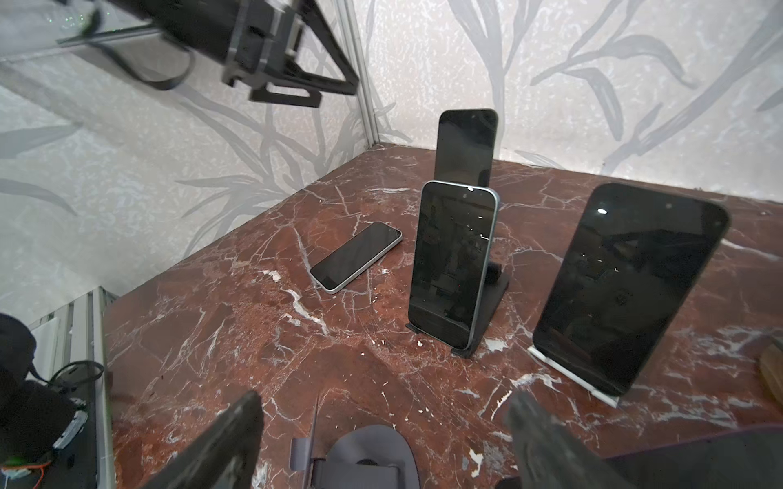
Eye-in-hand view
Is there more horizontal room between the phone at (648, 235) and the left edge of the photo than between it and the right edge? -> Yes.
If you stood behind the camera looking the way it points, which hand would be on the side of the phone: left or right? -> Right.
